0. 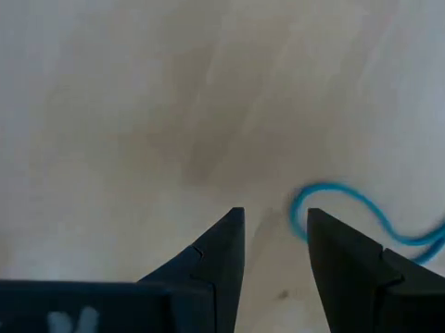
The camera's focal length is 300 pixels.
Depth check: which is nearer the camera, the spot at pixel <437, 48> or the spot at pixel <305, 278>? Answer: the spot at pixel <437, 48>
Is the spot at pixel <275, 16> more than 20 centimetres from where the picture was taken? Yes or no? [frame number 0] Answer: no
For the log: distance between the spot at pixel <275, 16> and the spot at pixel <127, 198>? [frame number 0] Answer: 9.1 centimetres
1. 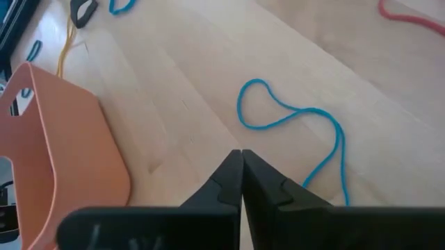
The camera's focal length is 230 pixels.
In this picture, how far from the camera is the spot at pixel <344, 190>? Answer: 13.8 centimetres
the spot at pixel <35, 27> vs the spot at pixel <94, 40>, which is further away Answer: the spot at pixel <35, 27>
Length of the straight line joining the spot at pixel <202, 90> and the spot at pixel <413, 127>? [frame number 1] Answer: 15.7 centimetres
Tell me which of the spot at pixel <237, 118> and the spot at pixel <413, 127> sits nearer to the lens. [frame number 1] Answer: the spot at pixel <413, 127>
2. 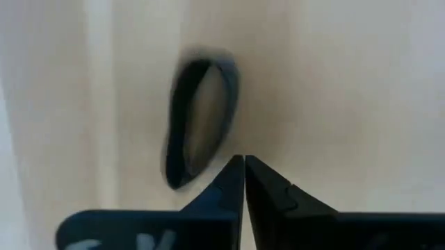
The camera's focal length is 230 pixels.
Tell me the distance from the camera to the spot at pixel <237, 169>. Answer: 8.7 centimetres
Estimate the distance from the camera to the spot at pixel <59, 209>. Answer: 13.2 centimetres
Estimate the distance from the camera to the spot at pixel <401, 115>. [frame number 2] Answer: 9.7 centimetres
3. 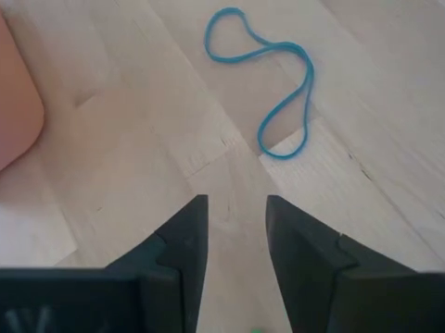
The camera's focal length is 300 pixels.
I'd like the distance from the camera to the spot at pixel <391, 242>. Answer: 16.7 centimetres
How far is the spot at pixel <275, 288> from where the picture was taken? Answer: 17.6 centimetres
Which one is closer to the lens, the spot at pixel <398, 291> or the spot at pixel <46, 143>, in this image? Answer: the spot at pixel <398, 291>
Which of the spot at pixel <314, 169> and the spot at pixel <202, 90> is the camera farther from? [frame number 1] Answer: the spot at pixel <202, 90>
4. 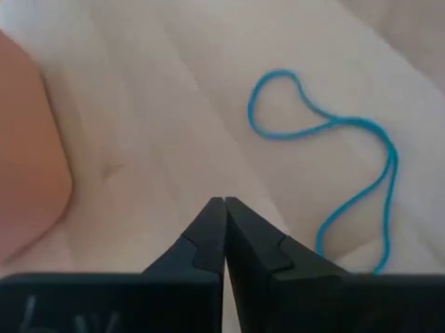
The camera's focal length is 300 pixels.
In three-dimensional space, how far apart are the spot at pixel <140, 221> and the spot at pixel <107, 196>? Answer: 3.5 centimetres
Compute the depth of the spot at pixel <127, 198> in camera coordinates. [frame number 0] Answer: 12.6 centimetres
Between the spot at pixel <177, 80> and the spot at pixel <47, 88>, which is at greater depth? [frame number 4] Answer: the spot at pixel <47, 88>
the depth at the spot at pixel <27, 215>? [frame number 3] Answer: 22.3 centimetres
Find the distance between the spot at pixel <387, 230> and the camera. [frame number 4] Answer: 14.4 centimetres
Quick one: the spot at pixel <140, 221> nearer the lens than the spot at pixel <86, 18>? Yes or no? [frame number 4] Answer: yes
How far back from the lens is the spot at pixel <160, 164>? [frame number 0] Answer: 12.3 centimetres
